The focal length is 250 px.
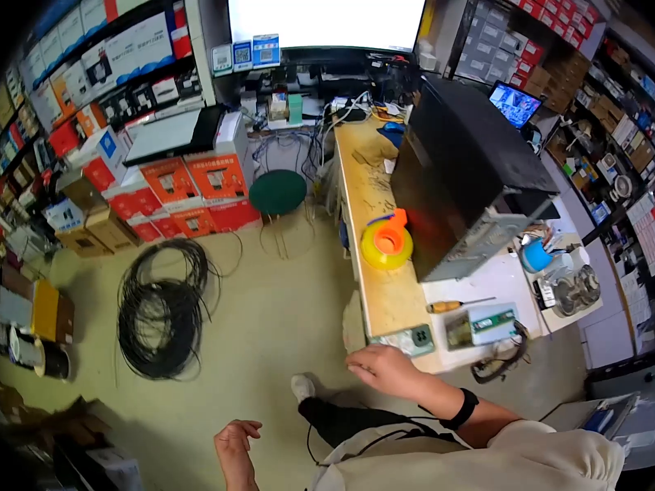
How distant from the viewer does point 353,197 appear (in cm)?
79.3

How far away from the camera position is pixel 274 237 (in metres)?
1.496

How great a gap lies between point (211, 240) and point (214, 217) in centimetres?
19.9

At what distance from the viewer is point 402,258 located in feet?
2.225

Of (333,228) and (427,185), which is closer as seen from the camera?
(427,185)

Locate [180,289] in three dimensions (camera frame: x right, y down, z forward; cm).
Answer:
(-85.9, 24.6, 127.4)

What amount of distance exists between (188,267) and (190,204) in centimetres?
37.9

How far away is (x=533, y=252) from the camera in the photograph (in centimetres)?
64.0

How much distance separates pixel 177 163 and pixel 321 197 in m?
0.750

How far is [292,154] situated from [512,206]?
112.4 cm

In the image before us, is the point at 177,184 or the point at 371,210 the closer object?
the point at 371,210

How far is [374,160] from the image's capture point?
2.759 feet

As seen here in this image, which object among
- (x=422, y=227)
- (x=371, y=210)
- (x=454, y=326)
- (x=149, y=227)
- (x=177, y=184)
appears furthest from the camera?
(x=149, y=227)

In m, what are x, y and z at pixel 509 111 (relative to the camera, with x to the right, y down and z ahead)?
(0.940, -0.727, 0.930)

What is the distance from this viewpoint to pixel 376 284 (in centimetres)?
65.3

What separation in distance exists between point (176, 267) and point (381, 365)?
1.439 m

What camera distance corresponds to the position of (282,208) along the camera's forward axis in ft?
4.004

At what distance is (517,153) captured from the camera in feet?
1.127

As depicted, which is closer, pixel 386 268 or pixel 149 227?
pixel 386 268

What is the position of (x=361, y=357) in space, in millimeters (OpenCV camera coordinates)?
(49, 168, 349)

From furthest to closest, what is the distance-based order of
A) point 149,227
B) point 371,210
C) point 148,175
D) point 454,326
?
point 149,227 → point 148,175 → point 371,210 → point 454,326

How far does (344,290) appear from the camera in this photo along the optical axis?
140.2 centimetres

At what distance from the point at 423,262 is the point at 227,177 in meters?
0.950
